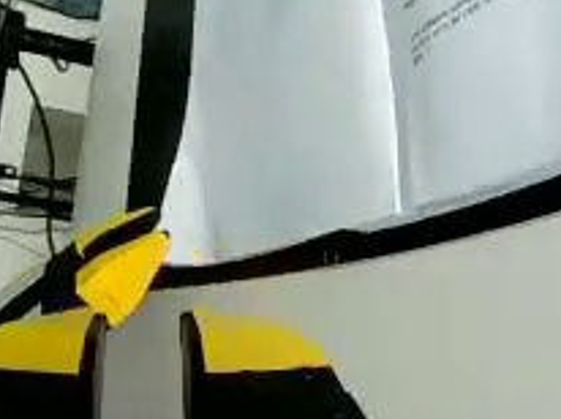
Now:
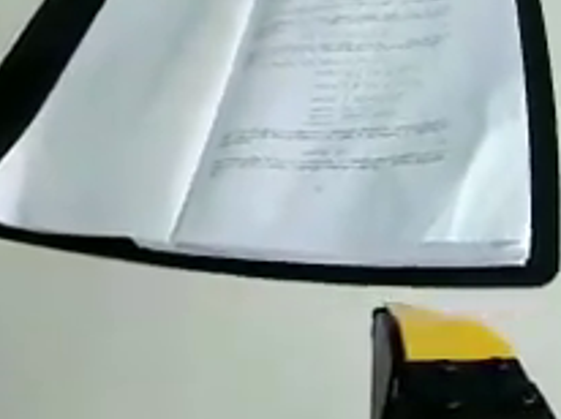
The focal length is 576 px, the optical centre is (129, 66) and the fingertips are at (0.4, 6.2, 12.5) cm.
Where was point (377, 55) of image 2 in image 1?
out of view
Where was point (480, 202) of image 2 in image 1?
out of view
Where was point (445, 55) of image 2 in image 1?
out of view
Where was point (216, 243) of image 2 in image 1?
[480, 177]
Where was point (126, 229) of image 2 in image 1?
[338, 218]
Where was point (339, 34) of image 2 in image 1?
out of view
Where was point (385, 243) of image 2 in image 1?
out of view
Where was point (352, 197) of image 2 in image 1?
out of view
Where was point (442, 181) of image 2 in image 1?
out of view
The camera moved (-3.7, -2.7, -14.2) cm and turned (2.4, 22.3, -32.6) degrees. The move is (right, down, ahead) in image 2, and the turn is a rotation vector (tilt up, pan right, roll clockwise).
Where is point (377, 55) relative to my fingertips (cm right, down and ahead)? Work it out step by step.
Same point in image 1: out of view, so can't triangulate
Depth by eye ~ 31.3 cm
Right of the camera ~ 14.3 cm
Down from the camera ~ -0.7 cm
From the fingertips = (right, down, depth) - fingertips = (14.3, -0.7, 31.3) - (0.4, 6.2, 12.5) = (13.9, -6.9, 18.8) cm
Is that point where the fingertips would close? no
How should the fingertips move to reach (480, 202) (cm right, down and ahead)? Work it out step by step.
Same point in image 1: out of view, so can't triangulate
Depth by eye ~ 21.4 cm
Right of the camera ~ 15.4 cm
Down from the camera ~ 6.0 cm
From the fingertips = (right, down, depth) - fingertips = (15.4, 6.0, 21.4) - (0.4, 6.2, 12.5) = (15.0, -0.2, 8.9) cm
Is that point where the fingertips would close? no
